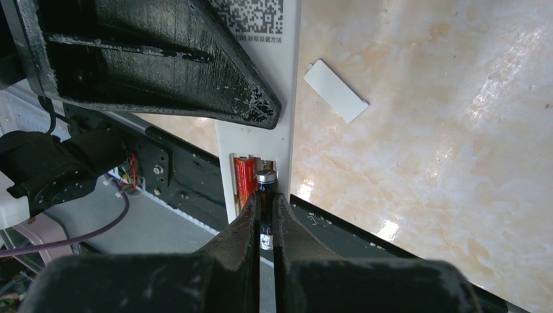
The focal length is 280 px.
[INFO] viewer distance to point (366, 74): 24.3 centimeters
[INFO] viewer distance to point (399, 25): 21.6 centimeters
[INFO] viewer distance to point (335, 192): 31.4 centimeters
